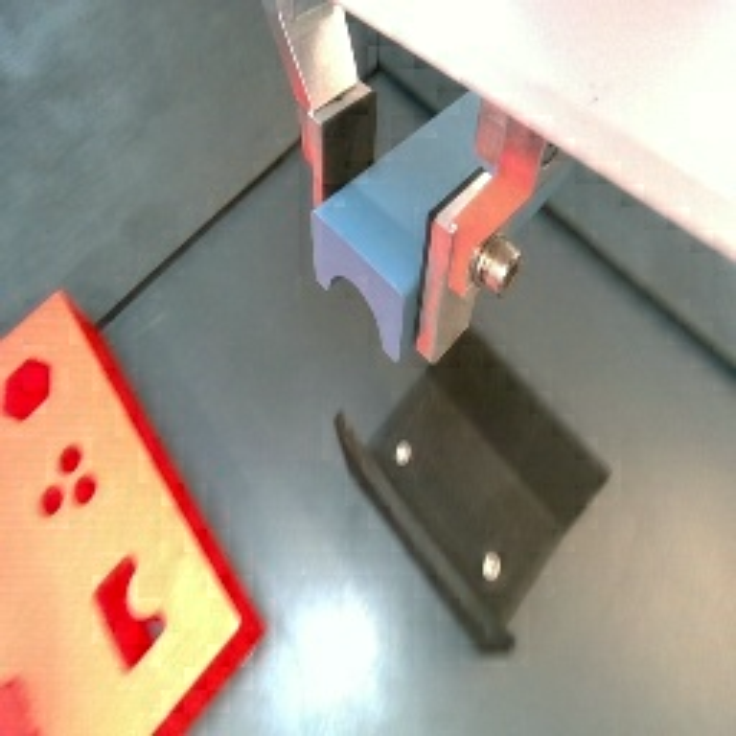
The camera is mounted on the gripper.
Question: nearer the camera? the surface at (705, 539) or the surface at (44, 70)
A) the surface at (705, 539)
B) the surface at (44, 70)
Answer: A)

Question: Estimate the camera's range to the surface at (231, 116).
A) 15.0 inches
B) 23.0 inches
Answer: A)

Question: Determine whether the surface at (398, 636) is located at a distance greater than 26 inches from the camera.
A) No
B) Yes
Answer: A)

Question: How far is the surface at (44, 70) away from the surface at (705, 539)?
A) 5.8 inches
B) 10.7 inches
C) 19.9 inches
D) 3.1 inches
Answer: C)

Question: Estimate the true distance between the surface at (398, 636) and the surface at (369, 636). In inches, please.
Answer: 0.7 inches.

Question: distance from camera to the surface at (369, 636)?
A) 4.1 inches
B) 6.6 inches
C) 10.8 inches
Answer: C)

Question: How far from the camera would you say the surface at (403, 668) is?
A) 18.3 inches
B) 10.5 inches
C) 55.6 inches
D) 31.9 inches
Answer: B)

Question: what is distance of the surface at (567, 67) to the camera
A) 5.5 inches
B) 2.7 inches
C) 11.3 inches
D) 23.3 inches
Answer: B)

